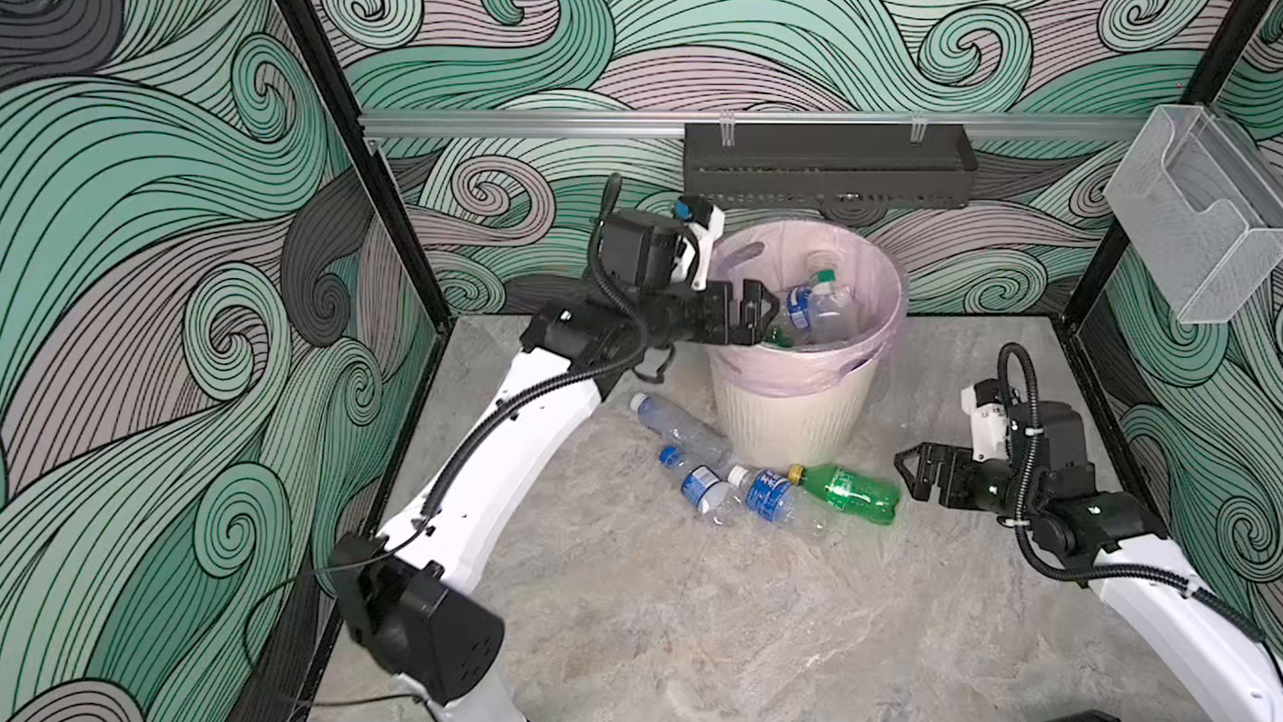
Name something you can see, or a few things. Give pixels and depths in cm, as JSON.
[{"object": "clear bottle white cap", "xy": [676, 426], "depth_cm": 102.5}]
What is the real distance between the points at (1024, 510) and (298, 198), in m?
0.948
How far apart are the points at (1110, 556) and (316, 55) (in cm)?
107.7
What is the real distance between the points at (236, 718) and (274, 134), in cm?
69.5
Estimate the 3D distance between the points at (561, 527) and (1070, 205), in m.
0.960
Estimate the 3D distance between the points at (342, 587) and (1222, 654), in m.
0.601
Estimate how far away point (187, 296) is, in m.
0.694
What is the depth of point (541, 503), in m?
0.993
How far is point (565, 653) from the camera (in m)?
0.851
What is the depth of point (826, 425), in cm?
92.2
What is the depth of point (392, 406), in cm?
111.4
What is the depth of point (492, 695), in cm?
57.6
